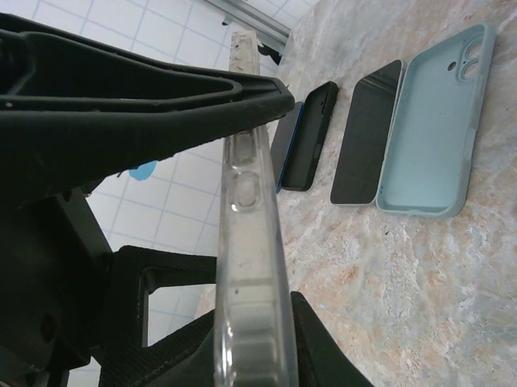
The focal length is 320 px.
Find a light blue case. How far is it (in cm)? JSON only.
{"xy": [426, 168], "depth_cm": 24.5}
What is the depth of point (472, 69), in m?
0.236
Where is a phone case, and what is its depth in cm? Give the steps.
Location: (320, 101)
Endpoints: (294, 190), (324, 83)
Apparent size = √((324 - 294)² + (190 - 83)²) = 111 px
Actual size ≈ 15.3 cm
Depth = focal length · actual size / apparent size = 320 · 15.3 / 111 = 44.1 cm
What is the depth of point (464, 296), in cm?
19.3
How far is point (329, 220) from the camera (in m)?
0.339
